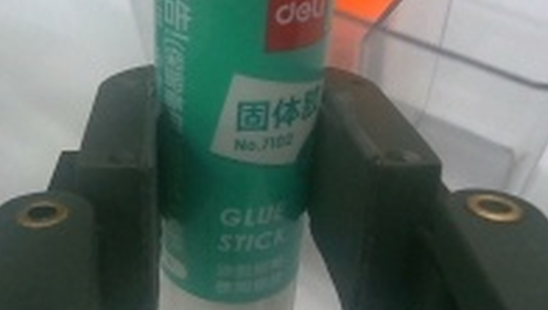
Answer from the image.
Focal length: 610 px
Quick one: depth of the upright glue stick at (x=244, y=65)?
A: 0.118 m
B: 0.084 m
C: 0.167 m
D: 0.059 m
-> B
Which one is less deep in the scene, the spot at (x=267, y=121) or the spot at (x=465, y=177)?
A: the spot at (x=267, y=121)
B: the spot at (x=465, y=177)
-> A
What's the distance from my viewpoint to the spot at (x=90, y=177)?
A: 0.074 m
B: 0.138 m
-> A
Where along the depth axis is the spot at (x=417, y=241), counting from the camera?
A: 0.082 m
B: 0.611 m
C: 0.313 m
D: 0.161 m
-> A
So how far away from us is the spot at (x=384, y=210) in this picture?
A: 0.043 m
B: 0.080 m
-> B
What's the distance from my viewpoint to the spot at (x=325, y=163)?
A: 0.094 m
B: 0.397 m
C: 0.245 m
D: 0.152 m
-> A
